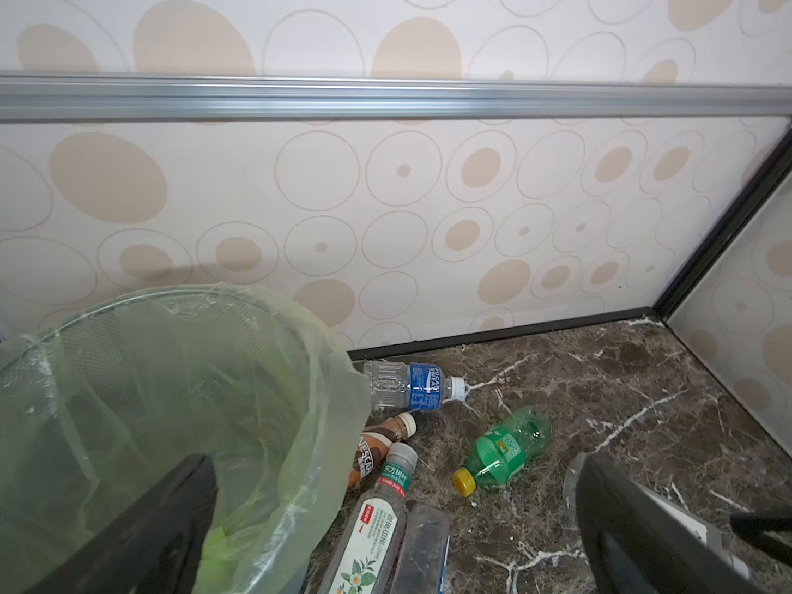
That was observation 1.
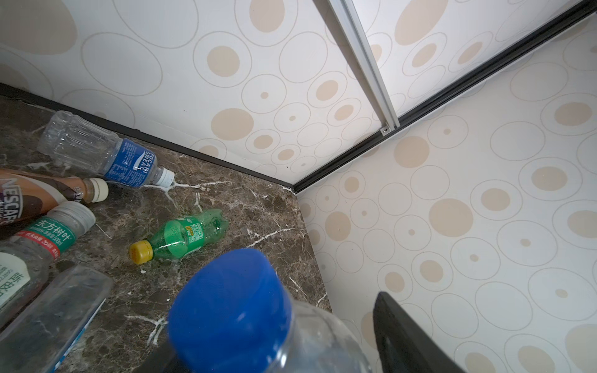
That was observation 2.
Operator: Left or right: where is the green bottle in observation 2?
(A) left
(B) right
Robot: (A) left
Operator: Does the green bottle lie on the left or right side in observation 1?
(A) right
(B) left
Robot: (A) right
